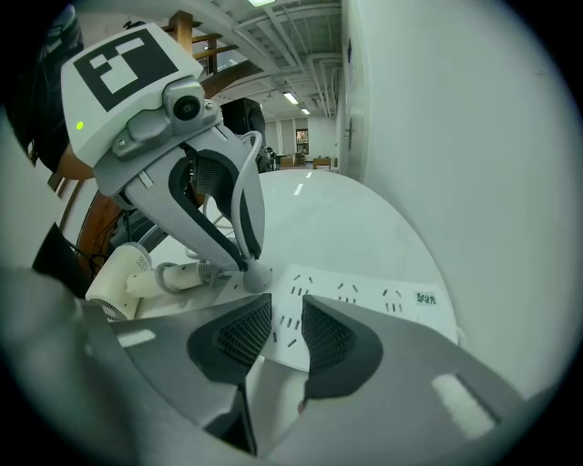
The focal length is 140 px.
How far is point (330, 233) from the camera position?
23.4 cm

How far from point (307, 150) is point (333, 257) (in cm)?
481.1

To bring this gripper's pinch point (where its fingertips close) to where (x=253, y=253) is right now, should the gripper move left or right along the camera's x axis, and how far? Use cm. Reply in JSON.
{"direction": "left", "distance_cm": 2.3}

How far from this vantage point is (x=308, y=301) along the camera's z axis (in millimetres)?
96

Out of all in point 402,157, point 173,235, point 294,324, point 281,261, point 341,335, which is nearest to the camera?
point 341,335

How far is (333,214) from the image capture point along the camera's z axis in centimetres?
28.7

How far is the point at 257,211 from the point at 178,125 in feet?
0.288

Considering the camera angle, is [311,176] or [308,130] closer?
[311,176]

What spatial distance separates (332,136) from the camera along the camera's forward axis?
149.07 inches

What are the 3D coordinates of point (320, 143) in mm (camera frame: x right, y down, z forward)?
(982, -2747, 4004)

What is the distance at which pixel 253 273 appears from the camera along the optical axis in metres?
0.118

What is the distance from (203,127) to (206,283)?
6.77 inches

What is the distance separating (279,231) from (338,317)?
196 millimetres

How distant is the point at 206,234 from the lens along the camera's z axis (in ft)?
0.288

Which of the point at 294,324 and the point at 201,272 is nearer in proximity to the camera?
the point at 294,324

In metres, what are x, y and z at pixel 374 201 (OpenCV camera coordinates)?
(0.223, -0.070, 0.325)

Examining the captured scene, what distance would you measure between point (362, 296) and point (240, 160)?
0.515 feet

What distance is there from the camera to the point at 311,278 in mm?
135

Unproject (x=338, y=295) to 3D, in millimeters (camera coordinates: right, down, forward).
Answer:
(44, 61, 115)

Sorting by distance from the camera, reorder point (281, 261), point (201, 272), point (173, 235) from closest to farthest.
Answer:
1. point (173, 235)
2. point (201, 272)
3. point (281, 261)

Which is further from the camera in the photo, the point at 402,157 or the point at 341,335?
the point at 402,157

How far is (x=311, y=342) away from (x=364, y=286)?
70 millimetres

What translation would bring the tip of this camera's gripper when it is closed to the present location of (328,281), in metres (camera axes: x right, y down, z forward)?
(0.045, 0.000, 0.022)

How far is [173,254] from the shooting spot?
0.222 metres

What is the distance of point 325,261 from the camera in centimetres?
18.3

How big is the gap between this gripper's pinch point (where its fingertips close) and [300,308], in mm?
29

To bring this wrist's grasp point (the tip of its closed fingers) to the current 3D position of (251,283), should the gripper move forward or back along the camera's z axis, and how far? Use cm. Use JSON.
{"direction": "forward", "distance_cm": 2.0}
